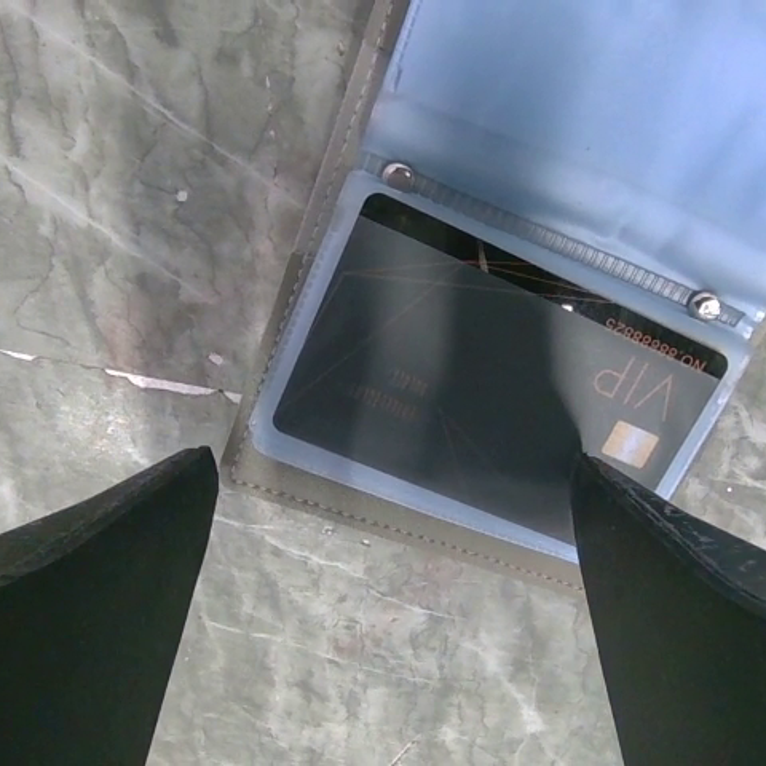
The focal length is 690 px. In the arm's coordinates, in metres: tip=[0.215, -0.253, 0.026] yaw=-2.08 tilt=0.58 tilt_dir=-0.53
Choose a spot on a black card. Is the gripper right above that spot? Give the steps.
Black card: at (474, 371)
Going straight down, the gripper lands at: (391, 465)
Offset right in the picture ~ 0.017 m
Offset up in the picture ~ 0.021 m
Picture right, in the arm's axes = (cos(yaw), sin(yaw)) = (cos(-2.08), sin(-2.08)) = (-0.487, -0.873)
Picture up, in the arm's axes = (-sin(yaw), cos(yaw)) = (0.873, -0.487)
Move = offset right * picture right + offset up * picture up = 0.017 * (-0.487, -0.873) + 0.021 * (0.873, -0.487) = (0.010, -0.025) m
Target = tip + move = (0.215, -0.253) + (0.010, -0.025) = (0.225, -0.278) m
Distance to move = sqrt(0.010**2 + (-0.025)**2) = 0.027 m
Lined up (within 0.02 m)? 0.027 >= 0.02, so no
